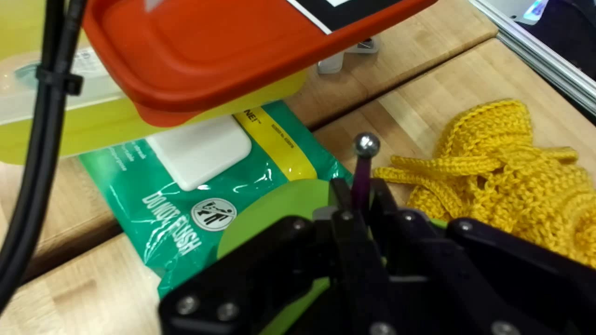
Operator: How is the green wipes packet positioned relative to the camera? Give its x, y, z in millimeters, where the axes are x right, y down, z forward.
Robot: (-80, 34, 222)
Operator: Using a camera-centered coordinate system with x right, y down, z forward, where is the shiny metal ball, in millimeters?
Robot: (30, -11, 151)
Operator: What is the position of the red lid expressed in the camera frame? Axes: x right, y down, z forward. Answer in millimeters.
Robot: (-58, -64, 189)
